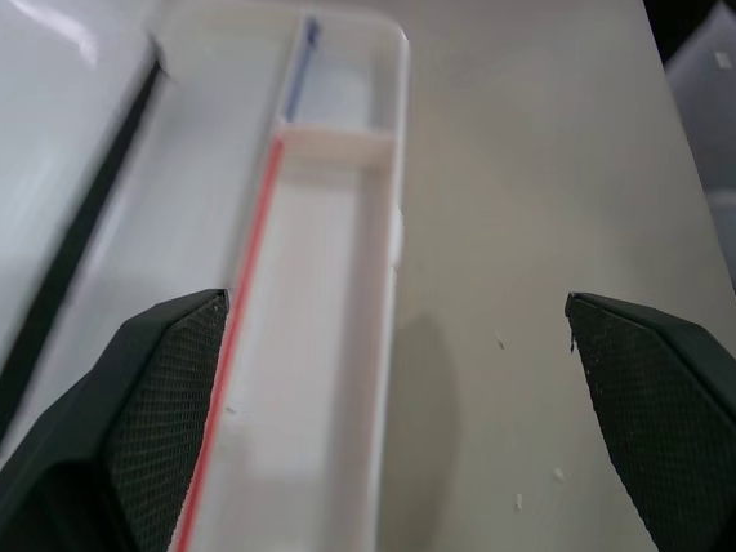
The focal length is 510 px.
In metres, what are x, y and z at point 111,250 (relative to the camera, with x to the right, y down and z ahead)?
(-0.072, -0.007, 0.142)

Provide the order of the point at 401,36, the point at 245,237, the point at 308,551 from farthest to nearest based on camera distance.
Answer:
the point at 401,36
the point at 245,237
the point at 308,551

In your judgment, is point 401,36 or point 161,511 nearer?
point 161,511

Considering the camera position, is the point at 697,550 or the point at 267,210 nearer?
the point at 697,550

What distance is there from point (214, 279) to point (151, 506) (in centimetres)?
8.7

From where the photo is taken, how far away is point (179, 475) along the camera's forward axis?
7.5 cm

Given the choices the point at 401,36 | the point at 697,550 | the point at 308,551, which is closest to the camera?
the point at 697,550

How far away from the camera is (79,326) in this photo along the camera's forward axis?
129mm

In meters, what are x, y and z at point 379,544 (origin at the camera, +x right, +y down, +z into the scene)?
(0.003, 0.061, 0.115)

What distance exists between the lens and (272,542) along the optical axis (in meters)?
0.114

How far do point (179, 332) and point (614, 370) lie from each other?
7.2cm

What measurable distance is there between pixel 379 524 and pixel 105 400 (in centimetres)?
7.8

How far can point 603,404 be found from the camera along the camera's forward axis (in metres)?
0.091

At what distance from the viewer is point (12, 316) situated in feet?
0.410

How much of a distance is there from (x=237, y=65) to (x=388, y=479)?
0.501ft

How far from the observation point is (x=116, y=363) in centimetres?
6.7

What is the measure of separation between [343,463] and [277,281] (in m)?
0.055

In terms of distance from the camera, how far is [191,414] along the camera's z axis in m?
0.081

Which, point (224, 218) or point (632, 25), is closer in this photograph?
point (224, 218)

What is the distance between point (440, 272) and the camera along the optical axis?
151mm

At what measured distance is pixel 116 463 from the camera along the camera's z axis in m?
0.058

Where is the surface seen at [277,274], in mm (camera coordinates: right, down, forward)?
(-27, -1, 150)
